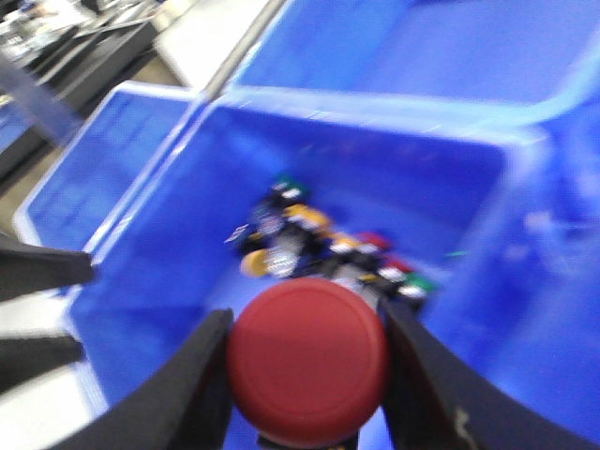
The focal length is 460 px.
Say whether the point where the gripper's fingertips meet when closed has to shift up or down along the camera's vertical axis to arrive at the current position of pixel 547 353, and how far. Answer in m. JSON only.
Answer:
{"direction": "down", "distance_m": 0.030}

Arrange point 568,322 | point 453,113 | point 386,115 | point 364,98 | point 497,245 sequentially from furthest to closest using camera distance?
point 364,98 > point 386,115 > point 453,113 > point 497,245 > point 568,322

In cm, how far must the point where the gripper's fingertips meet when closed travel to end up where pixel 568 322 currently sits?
15.1

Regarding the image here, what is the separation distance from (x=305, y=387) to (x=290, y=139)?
0.45 metres

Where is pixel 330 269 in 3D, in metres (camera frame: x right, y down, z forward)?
(0.036, 0.059, 0.496)

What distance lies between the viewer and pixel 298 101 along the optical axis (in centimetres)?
45.6

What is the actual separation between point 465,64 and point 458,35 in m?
0.07

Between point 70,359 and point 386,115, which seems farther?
point 386,115

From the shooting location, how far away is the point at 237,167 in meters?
0.62

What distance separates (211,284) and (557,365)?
49.5 cm

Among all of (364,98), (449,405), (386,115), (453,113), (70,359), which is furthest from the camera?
(364,98)

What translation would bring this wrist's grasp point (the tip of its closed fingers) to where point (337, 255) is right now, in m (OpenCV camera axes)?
(0.041, 0.013, 0.382)

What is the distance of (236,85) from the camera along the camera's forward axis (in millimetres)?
585

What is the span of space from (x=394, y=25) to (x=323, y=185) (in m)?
0.29

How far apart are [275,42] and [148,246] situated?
0.31 meters

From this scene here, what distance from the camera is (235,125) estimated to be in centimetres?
59.4

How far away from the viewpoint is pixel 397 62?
0.67m

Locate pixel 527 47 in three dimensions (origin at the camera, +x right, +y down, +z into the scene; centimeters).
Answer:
(26.4, -19.1, 53.4)

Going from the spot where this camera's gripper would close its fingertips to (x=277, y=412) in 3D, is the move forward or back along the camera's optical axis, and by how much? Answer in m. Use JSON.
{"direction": "back", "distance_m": 0.022}

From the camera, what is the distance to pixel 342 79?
681mm

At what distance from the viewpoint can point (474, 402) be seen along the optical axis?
0.07 metres

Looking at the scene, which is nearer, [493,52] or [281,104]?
[281,104]

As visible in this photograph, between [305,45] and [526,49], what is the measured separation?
273 mm

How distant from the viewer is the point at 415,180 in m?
0.41

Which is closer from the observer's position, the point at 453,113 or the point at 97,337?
the point at 453,113

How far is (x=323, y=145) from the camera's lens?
47.5 centimetres

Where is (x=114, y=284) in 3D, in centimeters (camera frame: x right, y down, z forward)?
(-22.1, 8.5, 56.2)
